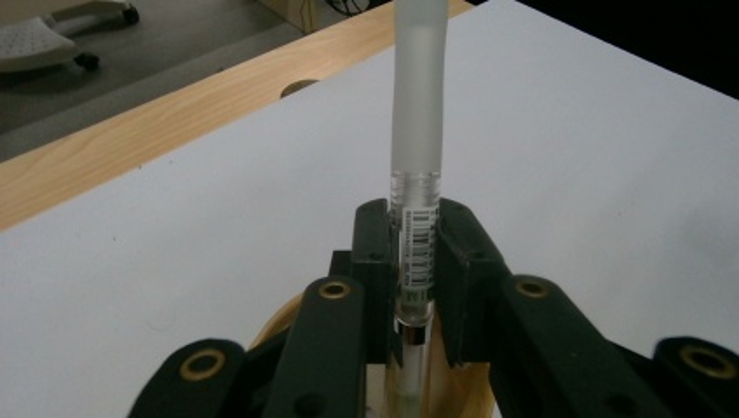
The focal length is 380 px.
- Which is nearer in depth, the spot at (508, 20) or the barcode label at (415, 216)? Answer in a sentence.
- The barcode label at (415, 216) is nearer the lens.
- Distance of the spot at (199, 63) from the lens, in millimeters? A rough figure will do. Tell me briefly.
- Maybe 1421 millimetres.
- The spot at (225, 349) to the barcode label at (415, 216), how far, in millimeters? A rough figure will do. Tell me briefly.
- Around 49 millimetres.
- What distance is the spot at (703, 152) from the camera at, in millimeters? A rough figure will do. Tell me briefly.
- Roughly 273 millimetres.
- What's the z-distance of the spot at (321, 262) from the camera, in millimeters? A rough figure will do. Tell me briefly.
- Looks like 216 millimetres.
